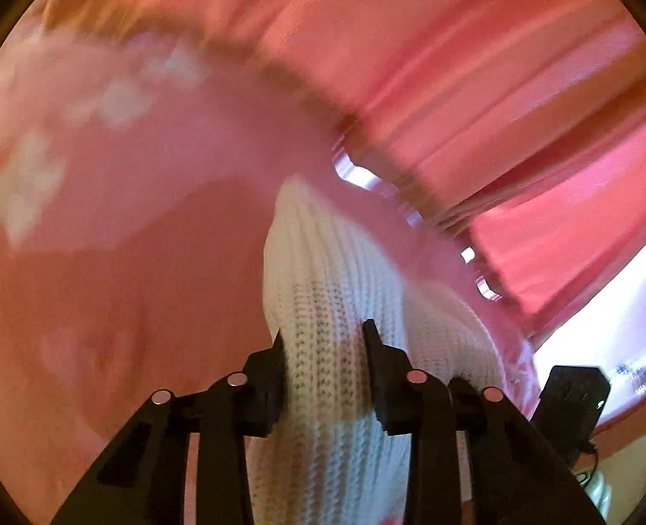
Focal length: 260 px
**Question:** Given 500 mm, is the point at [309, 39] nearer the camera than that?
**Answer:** yes

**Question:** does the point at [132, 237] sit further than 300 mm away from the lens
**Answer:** no

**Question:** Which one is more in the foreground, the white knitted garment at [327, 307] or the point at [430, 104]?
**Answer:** white knitted garment at [327, 307]

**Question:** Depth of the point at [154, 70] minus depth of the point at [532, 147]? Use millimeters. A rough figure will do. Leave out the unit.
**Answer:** -160

